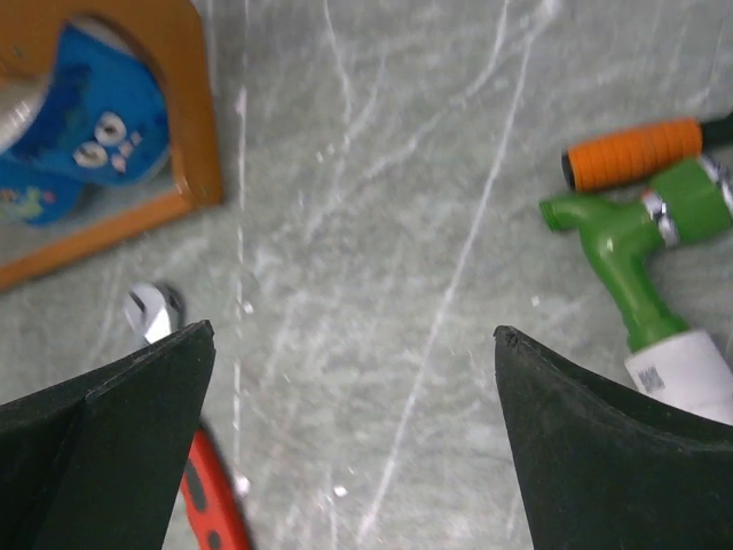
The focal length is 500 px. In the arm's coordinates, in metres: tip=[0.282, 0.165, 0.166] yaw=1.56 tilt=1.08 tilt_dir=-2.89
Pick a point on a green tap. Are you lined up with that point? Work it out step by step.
Green tap: at (685, 211)
Where the gripper would land, going straight down: (483, 341)
Error right in the image ~ 0.105 m
Error up in the image ~ 0.058 m
Image right, in the arm's axes = (cos(yaw), sin(yaw)) = (cos(1.56), sin(1.56)) = (0.011, 1.000)
Image up, in the arm's axes = (-sin(yaw), cos(yaw)) = (-1.000, 0.011)
Move = error right * image right + error up * image up = 0.105 * (0.011, 1.000) + 0.058 * (-1.000, 0.011) = (-0.057, 0.106) m
New position = tip + move = (0.282, 0.165) + (-0.057, 0.106) = (0.225, 0.271) m
Distance to move = sqrt((-0.057)**2 + 0.106**2) = 0.120 m
Lined up (within 0.02 m)? 0.120 >= 0.02, so no
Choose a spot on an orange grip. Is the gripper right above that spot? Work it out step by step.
Orange grip: at (631, 154)
Where the gripper would land, going straight down: (483, 341)
Error right in the image ~ 0.085 m
Error up in the image ~ 0.093 m
Image right, in the arm's axes = (cos(yaw), sin(yaw)) = (cos(1.56), sin(1.56)) = (0.011, 1.000)
Image up, in the arm's axes = (-sin(yaw), cos(yaw)) = (-1.000, 0.011)
Move = error right * image right + error up * image up = 0.085 * (0.011, 1.000) + 0.093 * (-1.000, 0.011) = (-0.092, 0.086) m
New position = tip + move = (0.282, 0.165) + (-0.092, 0.086) = (0.190, 0.251) m
Distance to move = sqrt((-0.092)**2 + 0.086**2) = 0.126 m
Lined up (within 0.02 m)? 0.126 >= 0.02, so no
